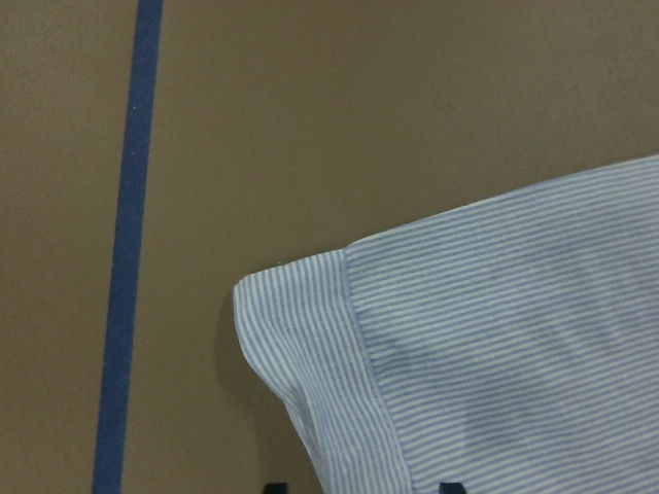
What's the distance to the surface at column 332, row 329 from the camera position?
The camera is 175 millimetres from the surface at column 332, row 329.

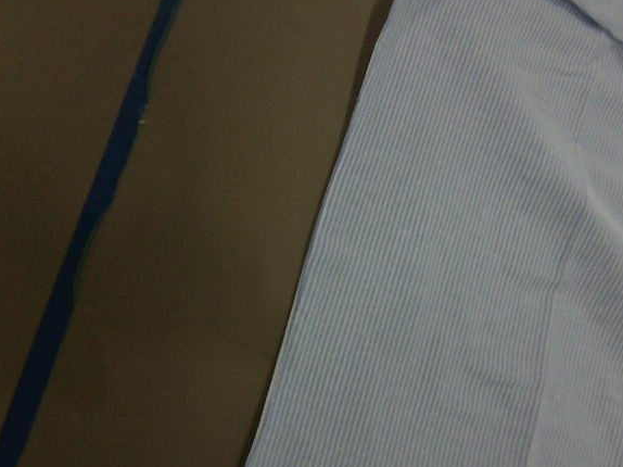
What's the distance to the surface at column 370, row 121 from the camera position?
The camera is 244 millimetres from the surface at column 370, row 121.

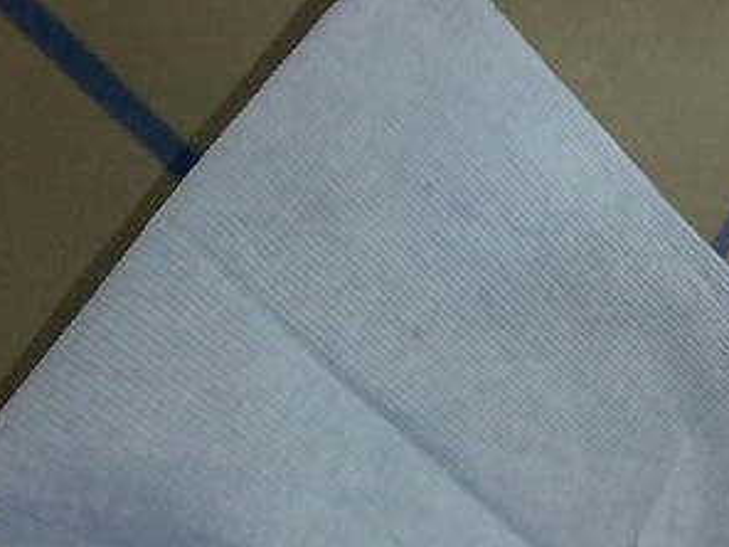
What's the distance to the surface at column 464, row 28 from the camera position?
The camera is 404 millimetres from the surface at column 464, row 28.

